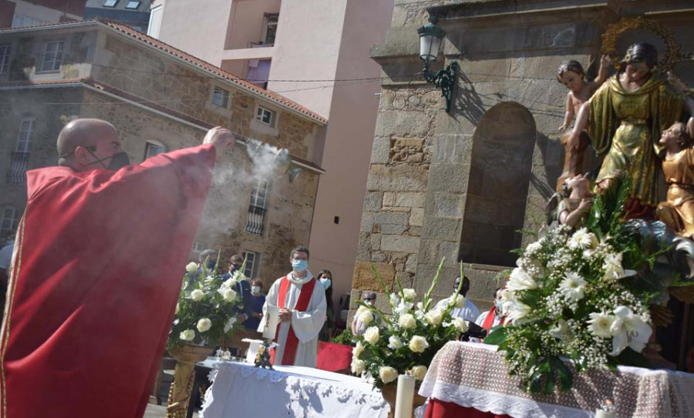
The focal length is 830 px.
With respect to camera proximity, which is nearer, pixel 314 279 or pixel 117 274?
pixel 117 274

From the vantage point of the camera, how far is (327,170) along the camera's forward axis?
82.2 ft

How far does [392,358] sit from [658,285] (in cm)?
162

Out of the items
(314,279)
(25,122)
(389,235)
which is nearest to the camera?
(314,279)

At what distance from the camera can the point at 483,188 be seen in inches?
387

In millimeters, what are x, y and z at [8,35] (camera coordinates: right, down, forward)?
(-9049, -4643, 22328)

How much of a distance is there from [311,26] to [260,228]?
6.96 meters

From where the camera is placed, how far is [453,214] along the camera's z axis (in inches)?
379

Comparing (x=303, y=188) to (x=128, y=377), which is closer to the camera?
(x=128, y=377)

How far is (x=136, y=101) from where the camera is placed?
20000mm

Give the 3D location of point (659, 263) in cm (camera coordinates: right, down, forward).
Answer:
(181, 32, 482)

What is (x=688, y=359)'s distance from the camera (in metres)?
7.03

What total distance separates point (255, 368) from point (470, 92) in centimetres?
496

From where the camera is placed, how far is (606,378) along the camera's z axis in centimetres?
386

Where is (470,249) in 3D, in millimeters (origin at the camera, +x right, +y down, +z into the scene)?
(1437, 475, 9688)

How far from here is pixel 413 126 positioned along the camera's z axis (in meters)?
10.7

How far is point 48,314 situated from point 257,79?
24464 millimetres

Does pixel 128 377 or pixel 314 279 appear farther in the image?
pixel 314 279

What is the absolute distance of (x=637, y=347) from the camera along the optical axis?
157 inches

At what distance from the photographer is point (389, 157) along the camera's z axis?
10.8 meters

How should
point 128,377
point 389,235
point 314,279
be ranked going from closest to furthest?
point 128,377
point 314,279
point 389,235

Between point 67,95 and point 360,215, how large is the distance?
33.9ft

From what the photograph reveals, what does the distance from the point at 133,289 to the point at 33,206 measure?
619 mm
